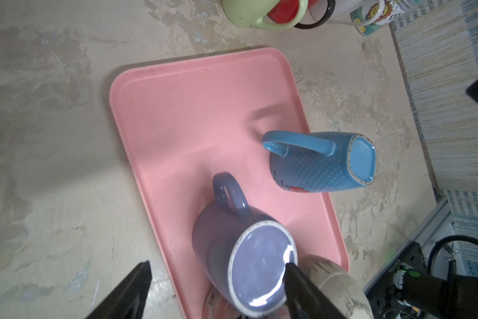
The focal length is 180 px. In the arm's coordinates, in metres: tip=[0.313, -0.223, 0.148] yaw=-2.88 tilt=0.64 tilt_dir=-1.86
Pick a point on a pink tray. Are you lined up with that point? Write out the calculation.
Pink tray: at (193, 109)
Going straight down, the gripper lands at: (174, 205)
Gap right in the picture ≈ 0.022 m
Gap up in the picture ≈ 0.113 m
Picture right, in the arm's axes = (cos(yaw), sin(yaw)) = (cos(-2.88), sin(-2.88)) = (-0.966, -0.259)
Picture up, in the arm's axes = (-sin(yaw), cos(yaw)) = (0.259, -0.966)
Move = gap right * picture right + gap up * picture up = 0.022 * (-0.966, -0.259) + 0.113 * (0.259, -0.966) = (0.008, -0.115) m
Target = tip + move = (0.313, -0.223) + (0.008, -0.115) = (0.321, -0.338) m
Length of the move = sqrt(0.008^2 + (-0.115)^2) = 0.115 m
Lined up (within 0.02 m)? 0.115 >= 0.02, so no
